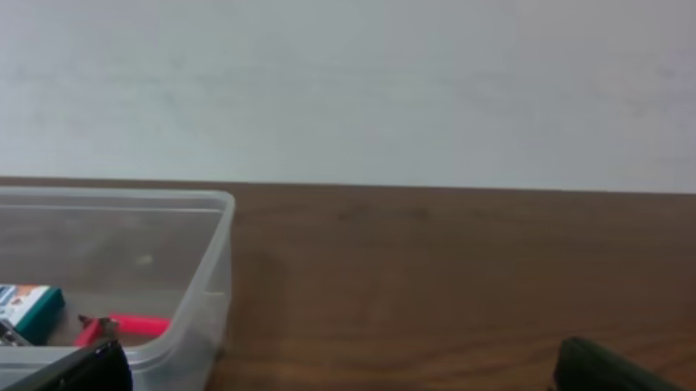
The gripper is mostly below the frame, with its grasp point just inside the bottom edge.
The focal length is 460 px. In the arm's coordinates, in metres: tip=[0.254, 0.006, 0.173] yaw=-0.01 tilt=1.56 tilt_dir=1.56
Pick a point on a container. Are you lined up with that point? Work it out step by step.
Container: at (128, 247)
Going straight down, the gripper lands: below the image
Offset right in the image ~ -0.187 m
Offset up in the image ~ 0.280 m
Image right, in the arm's axes = (cos(yaw), sin(yaw)) = (cos(-0.01), sin(-0.01)) = (1.000, -0.010)
Image up, in the arm's axes = (-sin(yaw), cos(yaw)) = (0.010, 1.000)
Move = offset right * image right + offset up * image up = -0.187 * (1.000, -0.010) + 0.280 * (0.010, 1.000) = (-0.184, 0.282) m
Goal = tip + move = (0.254, 0.006) + (-0.184, 0.282) = (0.070, 0.288) m
Length of the move = sqrt((-0.184)**2 + 0.282**2) = 0.337 m
Lined up (within 0.02 m)? 0.337 >= 0.02, so no
